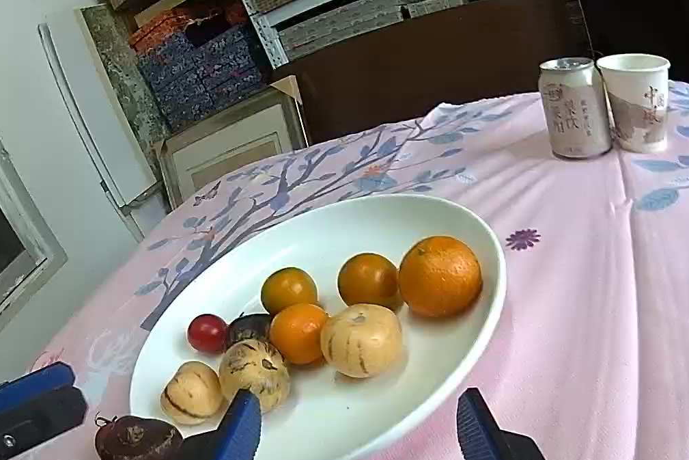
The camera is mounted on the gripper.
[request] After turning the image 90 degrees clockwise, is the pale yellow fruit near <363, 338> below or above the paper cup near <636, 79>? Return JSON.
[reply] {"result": "above"}
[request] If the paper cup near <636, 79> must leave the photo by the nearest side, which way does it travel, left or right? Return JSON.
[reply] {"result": "right"}
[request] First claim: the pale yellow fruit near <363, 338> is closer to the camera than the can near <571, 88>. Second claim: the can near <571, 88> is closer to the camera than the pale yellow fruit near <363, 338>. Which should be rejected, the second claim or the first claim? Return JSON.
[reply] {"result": "the second claim"}
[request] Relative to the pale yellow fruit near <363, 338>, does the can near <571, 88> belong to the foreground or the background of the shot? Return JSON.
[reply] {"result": "the background"}
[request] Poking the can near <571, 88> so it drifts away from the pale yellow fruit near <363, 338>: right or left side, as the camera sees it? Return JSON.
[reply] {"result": "left"}
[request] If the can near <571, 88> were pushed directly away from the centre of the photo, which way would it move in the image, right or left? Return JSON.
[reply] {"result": "right"}
